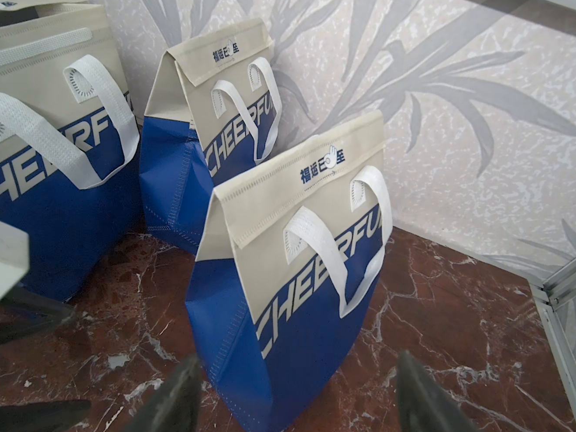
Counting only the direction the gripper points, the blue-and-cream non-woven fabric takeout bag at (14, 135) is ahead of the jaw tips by 20.2 centimeters.
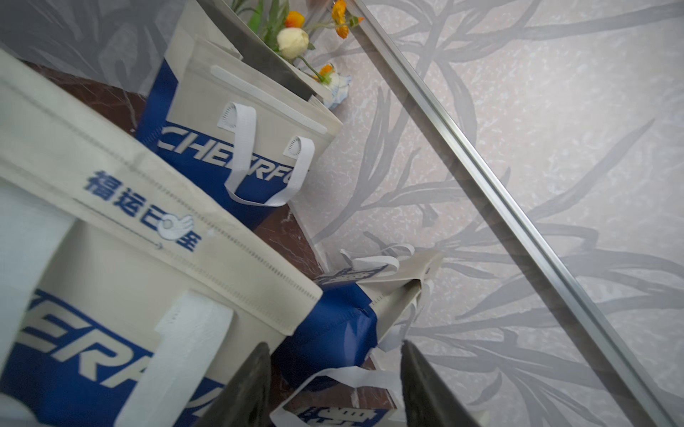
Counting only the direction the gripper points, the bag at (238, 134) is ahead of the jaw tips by 20.5 centimeters.
